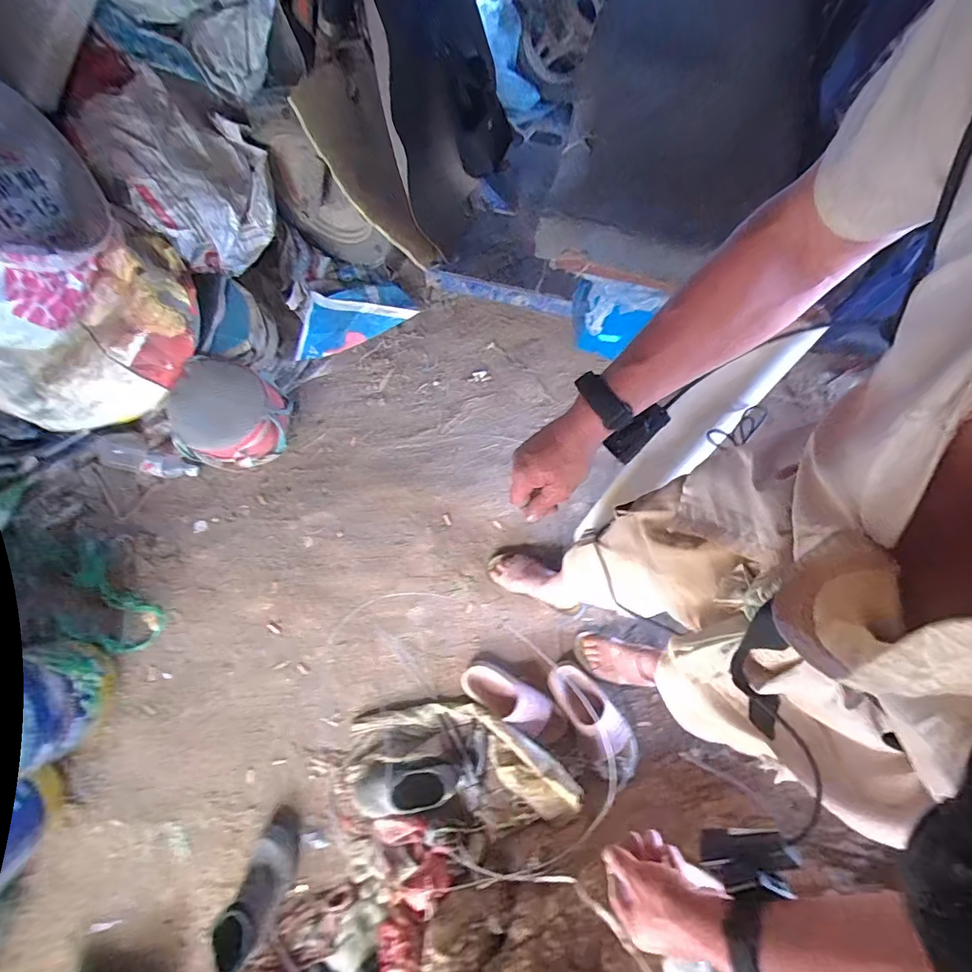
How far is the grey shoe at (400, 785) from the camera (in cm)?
114.6
